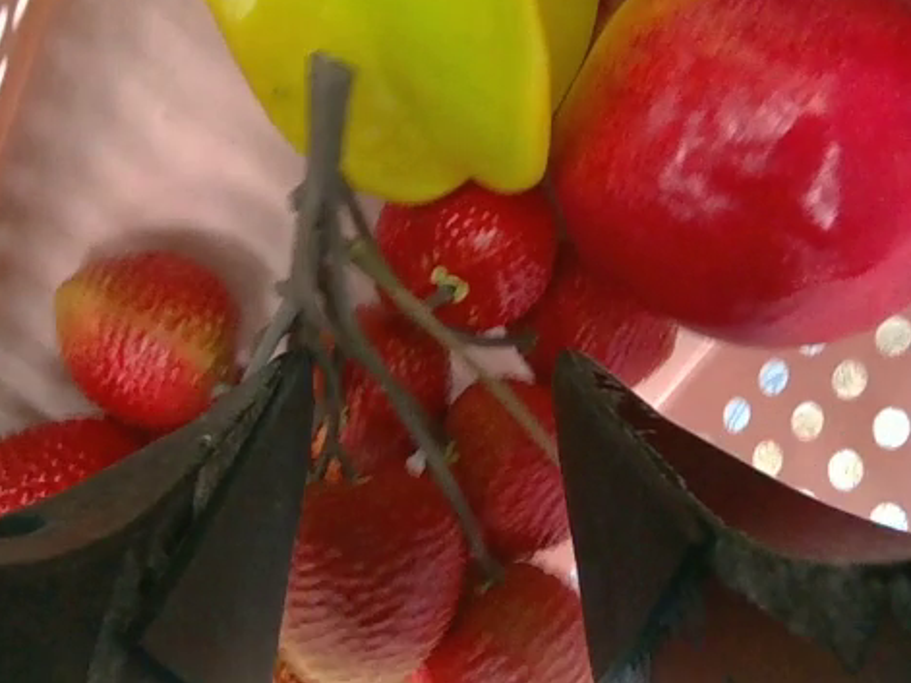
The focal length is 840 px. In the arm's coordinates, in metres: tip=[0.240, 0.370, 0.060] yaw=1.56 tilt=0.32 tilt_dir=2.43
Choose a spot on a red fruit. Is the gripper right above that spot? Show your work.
Red fruit: at (784, 122)
Going straight down, the gripper lands at: (415, 310)
Error right in the image ≈ 0.051 m
Error up in the image ≈ 0.047 m
Image right, in the arm's axes = (cos(yaw), sin(yaw)) = (cos(1.56), sin(1.56)) = (0.011, 1.000)
Image up, in the arm's axes = (-sin(yaw), cos(yaw)) = (-1.000, 0.011)
Move = error right · image right + error up · image up = 0.051 · (0.011, 1.000) + 0.047 · (-1.000, 0.011) = (-0.046, 0.052) m
New position = tip + move = (0.240, 0.370) + (-0.046, 0.052) = (0.194, 0.422) m
Distance to move = √((-0.046)² + 0.052²) = 0.069 m
Lined up (within 0.02 m)? 0.069 ≥ 0.02, so no
